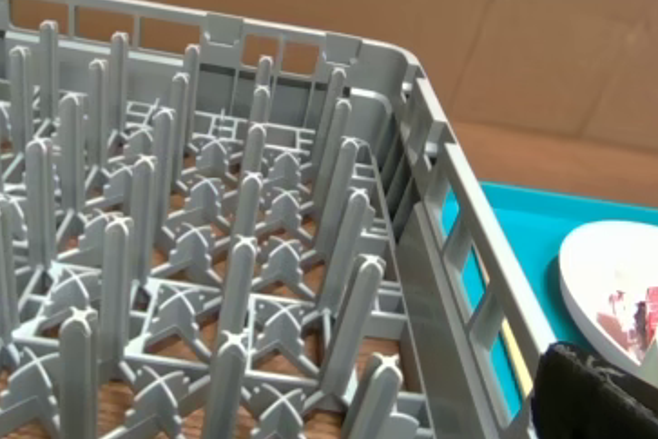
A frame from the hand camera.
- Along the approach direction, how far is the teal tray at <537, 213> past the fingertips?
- 0.327 metres
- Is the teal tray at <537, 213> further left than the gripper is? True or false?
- False
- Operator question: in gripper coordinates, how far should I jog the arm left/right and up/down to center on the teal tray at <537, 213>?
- Right by 0.223 metres; down by 0.171 metres
